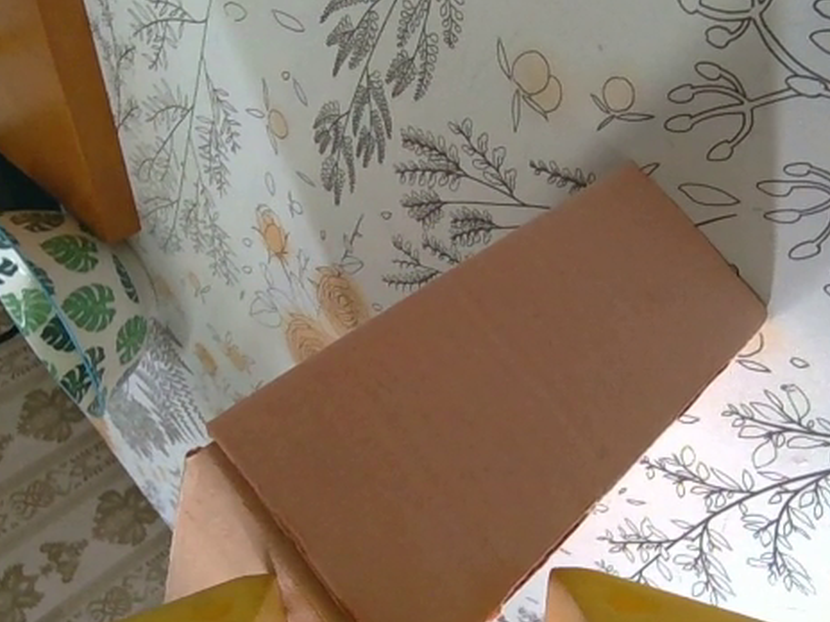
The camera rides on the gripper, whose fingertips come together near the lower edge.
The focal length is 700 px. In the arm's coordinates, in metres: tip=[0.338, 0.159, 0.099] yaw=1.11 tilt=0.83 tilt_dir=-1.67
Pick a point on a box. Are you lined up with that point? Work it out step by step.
Box: pixel (403, 478)
Where the gripper would land if it went straight down: (420, 604)
Gap right in the picture ~ -0.009 m
Gap up in the picture ~ 0.013 m
Picture right, in the arm's axes = (cos(yaw), sin(yaw)) = (cos(1.11), sin(1.11)) = (0.445, 0.896)
Picture up, in the arm's axes = (-sin(yaw), cos(yaw)) = (-0.896, 0.445)
Move = gap right * picture right + gap up * picture up = -0.009 * (0.445, 0.896) + 0.013 * (-0.896, 0.445) = (-0.016, -0.002) m
Target = tip + move = (0.338, 0.159) + (-0.016, -0.002) = (0.322, 0.157) m
Length of the move = sqrt((-0.016)**2 + (-0.002)**2) = 0.016 m
Lined up (within 0.02 m)? 0.016 < 0.02, so yes
